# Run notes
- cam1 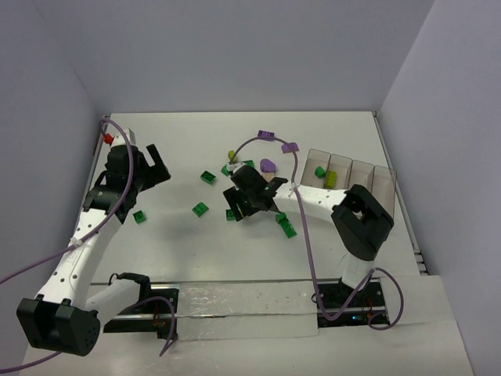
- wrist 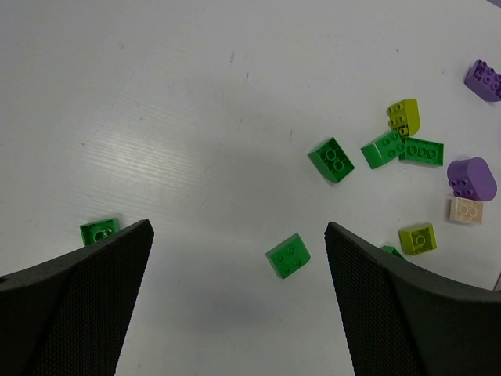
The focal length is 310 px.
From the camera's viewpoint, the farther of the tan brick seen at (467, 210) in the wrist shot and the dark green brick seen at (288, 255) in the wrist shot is the tan brick.
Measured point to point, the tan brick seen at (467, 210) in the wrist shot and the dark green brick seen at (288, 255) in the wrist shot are 26.5 cm apart.
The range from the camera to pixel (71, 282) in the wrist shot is 8.4 cm.
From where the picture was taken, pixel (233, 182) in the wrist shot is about 35.2 cm away.
